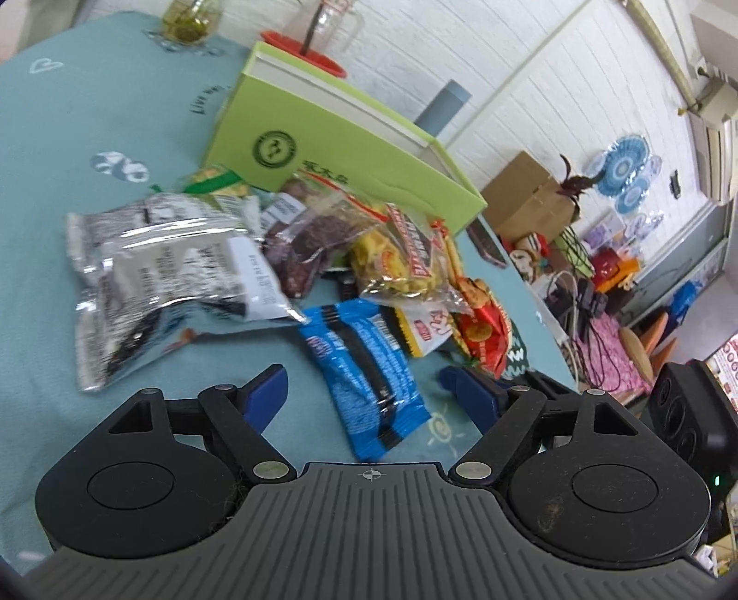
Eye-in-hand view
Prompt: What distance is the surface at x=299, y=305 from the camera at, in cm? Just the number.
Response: 22.8

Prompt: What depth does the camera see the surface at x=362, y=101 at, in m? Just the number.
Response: 0.386

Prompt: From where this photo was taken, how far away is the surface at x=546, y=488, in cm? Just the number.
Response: 5.2

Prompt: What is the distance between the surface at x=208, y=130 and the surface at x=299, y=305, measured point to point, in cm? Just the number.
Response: 21.5

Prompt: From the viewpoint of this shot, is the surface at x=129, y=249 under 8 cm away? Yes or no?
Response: no

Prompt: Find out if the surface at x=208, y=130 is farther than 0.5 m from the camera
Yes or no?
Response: no

